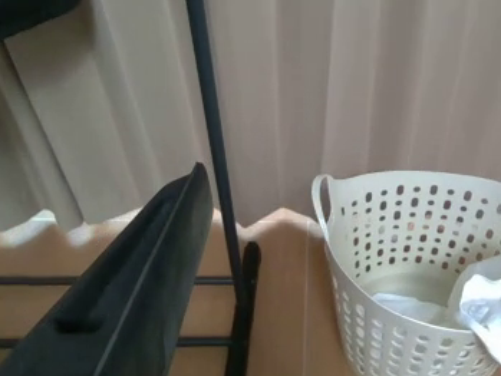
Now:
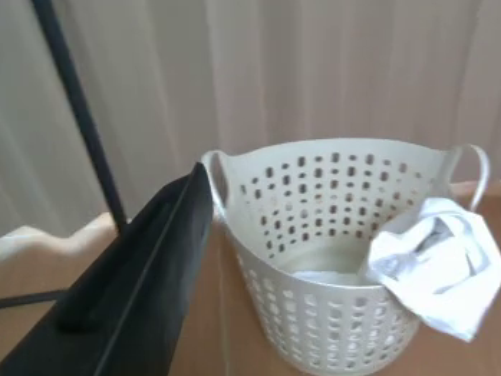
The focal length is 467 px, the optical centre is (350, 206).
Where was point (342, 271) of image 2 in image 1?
[422, 300]
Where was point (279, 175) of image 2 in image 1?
[377, 201]
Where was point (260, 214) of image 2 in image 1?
[354, 235]
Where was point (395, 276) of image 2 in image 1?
[486, 324]
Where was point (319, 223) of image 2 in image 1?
[407, 249]
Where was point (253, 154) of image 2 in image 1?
[356, 179]
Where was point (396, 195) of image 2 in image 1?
[489, 234]
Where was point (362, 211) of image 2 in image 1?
[451, 244]
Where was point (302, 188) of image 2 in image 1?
[396, 215]
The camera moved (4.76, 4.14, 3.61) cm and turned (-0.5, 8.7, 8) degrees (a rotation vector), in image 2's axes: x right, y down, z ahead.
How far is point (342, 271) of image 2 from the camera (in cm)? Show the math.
In image 1: (422, 300)
Lens distortion: small
With the camera's turn undone = (422, 300) rotated by (0.5, -8.7, -8) degrees = (363, 289)
Shift in x = 363 - 342 = 21 px
Pixels from centre = 363 - 350 = 13 px
Depth = (focal length * move right - pixels from centre * move ahead) / shift = (467 * 4.76 - 13 * 3.61) / 21 = (2222.92 - 46.93) / 21 = 2175.99 / 21 = 103.6 cm
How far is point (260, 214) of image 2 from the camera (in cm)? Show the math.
In image 1: (354, 235)
Lens distortion: small
With the camera's turn undone = (354, 235) rotated by (0.5, -8.7, -8) degrees = (287, 235)
Shift in x = 287 - 260 = 27 px
Pixels from centre = 287 - 350 = -63 px
Depth = (focal length * move right - pixels from centre * move ahead) / shift = (467 * 4.76 - (-63) * 3.61) / 27 = (2222.92 - (-227.43)) / 27 = 2450.35 / 27 = 90.8 cm
